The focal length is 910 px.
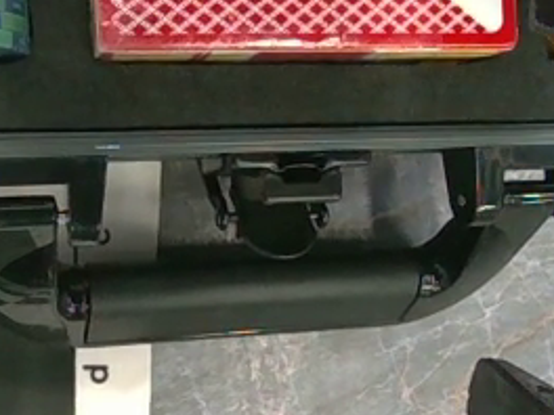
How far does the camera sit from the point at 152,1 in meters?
0.179

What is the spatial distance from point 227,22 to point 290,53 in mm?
14

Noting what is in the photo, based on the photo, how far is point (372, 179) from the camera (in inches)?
10.48

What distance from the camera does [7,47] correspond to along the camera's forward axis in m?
0.169

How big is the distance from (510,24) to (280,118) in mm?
54

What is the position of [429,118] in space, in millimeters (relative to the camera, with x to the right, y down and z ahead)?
(33, -19, 206)

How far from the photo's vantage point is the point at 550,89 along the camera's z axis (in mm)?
215

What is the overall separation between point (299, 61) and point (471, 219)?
0.058 metres

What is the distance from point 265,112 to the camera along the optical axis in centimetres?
19.4

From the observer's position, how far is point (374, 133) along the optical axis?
0.201 metres

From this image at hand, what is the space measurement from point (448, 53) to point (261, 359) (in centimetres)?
10.4

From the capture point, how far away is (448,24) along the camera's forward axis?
0.197 m

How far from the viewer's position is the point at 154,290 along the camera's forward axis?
0.731ft

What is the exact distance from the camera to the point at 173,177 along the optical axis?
0.246m

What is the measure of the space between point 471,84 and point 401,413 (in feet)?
0.359

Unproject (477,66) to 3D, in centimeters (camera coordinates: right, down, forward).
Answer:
(4.4, -3.1, 20.9)

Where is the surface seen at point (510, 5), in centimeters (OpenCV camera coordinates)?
(5.0, -4.3, 20.1)

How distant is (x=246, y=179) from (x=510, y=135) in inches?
2.43
